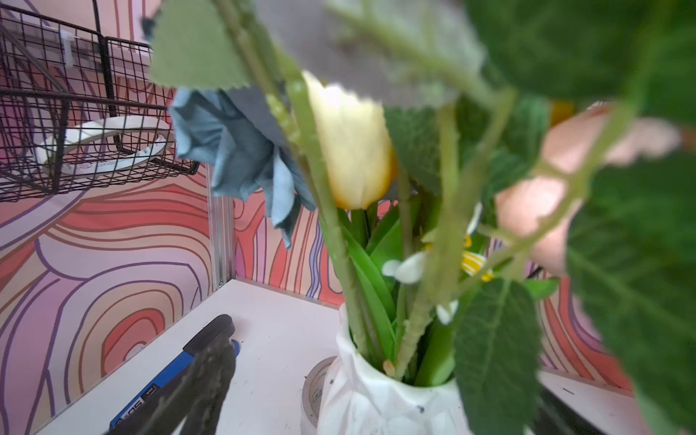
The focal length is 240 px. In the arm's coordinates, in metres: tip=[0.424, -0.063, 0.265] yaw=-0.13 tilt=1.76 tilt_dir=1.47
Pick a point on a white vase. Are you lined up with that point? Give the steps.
White vase: at (368, 404)
Going straight down, the gripper lands at: (349, 351)
Gap right in the image: about 0.013 m
Gap up in the image: about 0.006 m, ignoring height (the point only appears below the landing spot because of the viewpoint)
Image right, in the arm's axes = (cos(yaw), sin(yaw)) = (cos(-0.13), sin(-0.13)) = (0.992, -0.130)
Image up, in the arm's axes = (-sin(yaw), cos(yaw)) = (0.130, 0.992)
Move = gap right * image right + gap up * image up = 0.013 * (0.992, -0.130) + 0.006 * (0.130, 0.992) = (0.014, 0.004) m
Goal = tip + move = (0.424, -0.063) + (0.014, 0.004) = (0.438, -0.059) m
Length of the move = sqrt(0.014^2 + 0.004^2) = 0.015 m
Lined up (within 0.02 m)? 0.015 < 0.02, so yes
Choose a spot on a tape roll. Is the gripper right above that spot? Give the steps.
Tape roll: at (92, 130)
Going straight down, the gripper lands at: (349, 351)
Gap right in the image: about -0.195 m
Gap up in the image: about 0.105 m
Image right, in the arm's axes = (cos(yaw), sin(yaw)) = (cos(-0.13), sin(-0.13)) = (0.992, -0.130)
Image up, in the arm's axes = (-sin(yaw), cos(yaw)) = (0.130, 0.992)
Move = gap right * image right + gap up * image up = -0.195 * (0.992, -0.130) + 0.105 * (0.130, 0.992) = (-0.180, 0.130) m
Goal = tip + move = (0.424, -0.063) + (-0.180, 0.130) = (0.244, 0.067) m
Length of the move = sqrt((-0.180)^2 + 0.130^2) = 0.222 m
Lined up (within 0.02 m)? 0.222 >= 0.02, so no
